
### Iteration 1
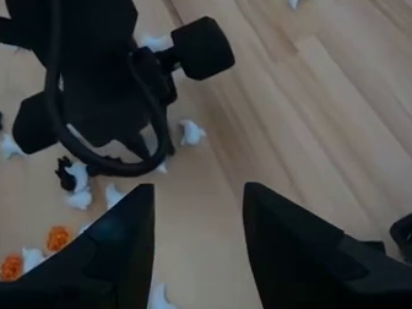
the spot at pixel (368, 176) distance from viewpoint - 351 millimeters

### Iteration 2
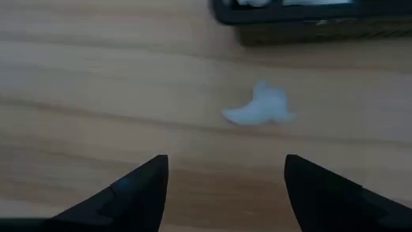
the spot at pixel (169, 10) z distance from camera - 153 millimeters
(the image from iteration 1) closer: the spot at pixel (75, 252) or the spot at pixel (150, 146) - The spot at pixel (75, 252)
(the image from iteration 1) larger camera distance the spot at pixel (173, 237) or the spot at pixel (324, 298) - The spot at pixel (173, 237)
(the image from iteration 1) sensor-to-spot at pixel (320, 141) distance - 367 millimeters
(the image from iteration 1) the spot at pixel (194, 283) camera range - 336 millimeters
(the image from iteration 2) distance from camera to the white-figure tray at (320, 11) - 106 millimeters
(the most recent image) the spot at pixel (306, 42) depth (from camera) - 144 millimeters
